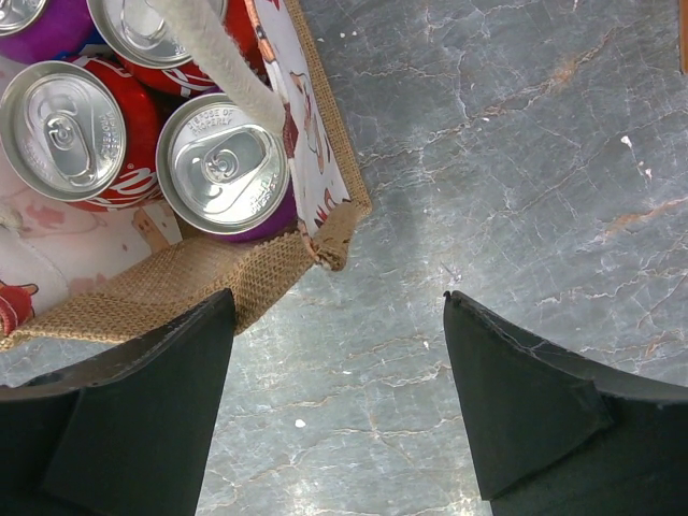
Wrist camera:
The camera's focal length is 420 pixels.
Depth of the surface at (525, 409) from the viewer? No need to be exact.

8cm

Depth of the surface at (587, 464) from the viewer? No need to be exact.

6cm

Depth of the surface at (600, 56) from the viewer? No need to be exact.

24cm

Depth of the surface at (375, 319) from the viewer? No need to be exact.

29cm

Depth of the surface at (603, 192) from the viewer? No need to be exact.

26cm

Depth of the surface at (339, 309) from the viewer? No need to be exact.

29cm

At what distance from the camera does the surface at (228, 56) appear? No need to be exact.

9cm

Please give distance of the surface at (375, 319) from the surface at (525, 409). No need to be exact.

21cm

